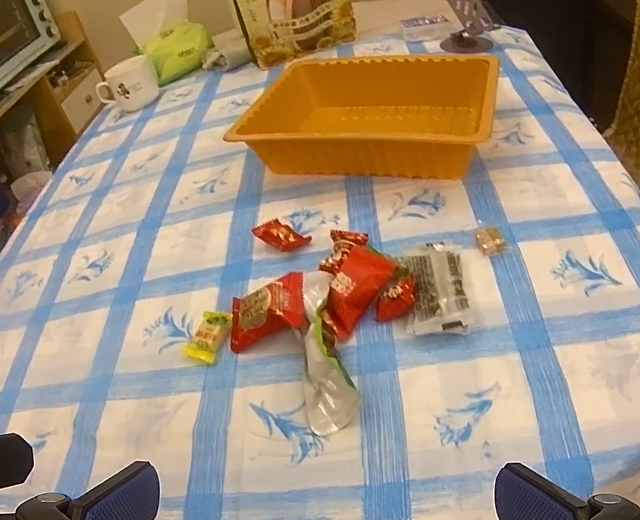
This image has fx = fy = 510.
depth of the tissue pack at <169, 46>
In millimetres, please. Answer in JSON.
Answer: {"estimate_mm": 922}
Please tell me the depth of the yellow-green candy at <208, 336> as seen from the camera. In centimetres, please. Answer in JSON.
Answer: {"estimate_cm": 40.9}
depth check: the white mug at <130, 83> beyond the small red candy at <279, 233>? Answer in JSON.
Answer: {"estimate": true}
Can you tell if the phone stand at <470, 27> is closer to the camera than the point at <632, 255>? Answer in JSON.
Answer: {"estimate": false}
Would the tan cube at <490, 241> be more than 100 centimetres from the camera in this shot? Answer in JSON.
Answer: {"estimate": false}
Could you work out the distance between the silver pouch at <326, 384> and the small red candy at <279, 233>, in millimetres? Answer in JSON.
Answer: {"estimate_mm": 170}
